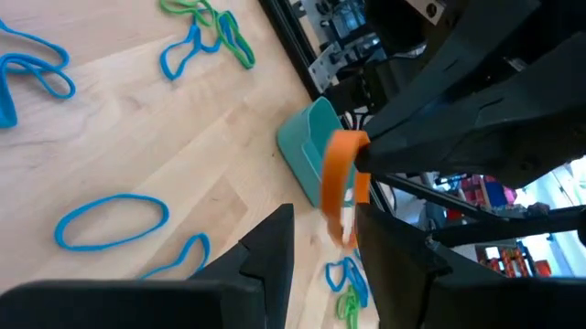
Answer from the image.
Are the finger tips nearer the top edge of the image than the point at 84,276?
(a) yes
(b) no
a
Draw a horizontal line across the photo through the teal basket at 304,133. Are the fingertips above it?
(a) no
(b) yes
a
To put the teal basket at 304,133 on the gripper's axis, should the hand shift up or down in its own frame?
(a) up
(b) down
b
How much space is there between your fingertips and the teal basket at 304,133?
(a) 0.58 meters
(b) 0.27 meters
b
